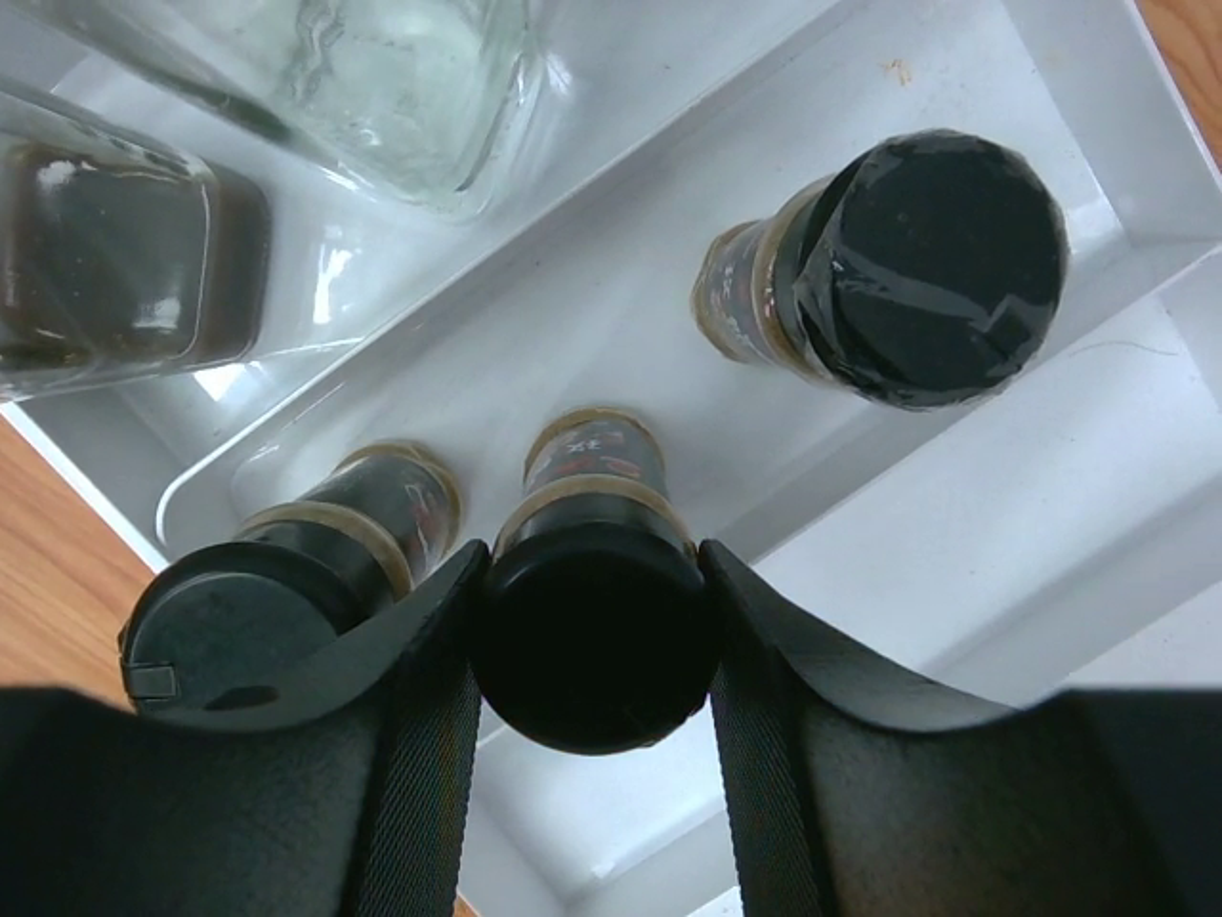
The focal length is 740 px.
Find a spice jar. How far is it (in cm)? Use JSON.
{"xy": [589, 652], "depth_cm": 10.9}
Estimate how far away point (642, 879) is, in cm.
23.8
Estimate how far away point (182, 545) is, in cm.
18.7
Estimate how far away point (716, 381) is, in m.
0.215
